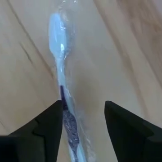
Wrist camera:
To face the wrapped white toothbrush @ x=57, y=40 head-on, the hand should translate 2.1 centimeters to the left and 4.5 centimeters up.
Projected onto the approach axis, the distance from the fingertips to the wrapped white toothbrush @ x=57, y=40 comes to 2.9 centimeters.
